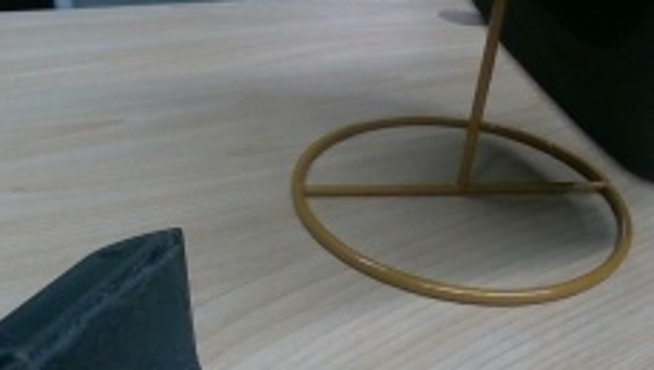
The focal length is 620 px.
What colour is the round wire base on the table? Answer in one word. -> Gold
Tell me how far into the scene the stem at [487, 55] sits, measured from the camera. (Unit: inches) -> 10.0 inches
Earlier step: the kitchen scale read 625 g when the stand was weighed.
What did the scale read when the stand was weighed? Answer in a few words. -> 625 g
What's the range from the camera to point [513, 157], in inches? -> 12.8 inches
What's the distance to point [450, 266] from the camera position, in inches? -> 9.5 inches
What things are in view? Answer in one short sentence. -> A gold wire stand with a round base, a dark angular object at the lower left and a black object at the upper right are on a pale wood-grain surface.
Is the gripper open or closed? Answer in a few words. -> Can't tell from this view
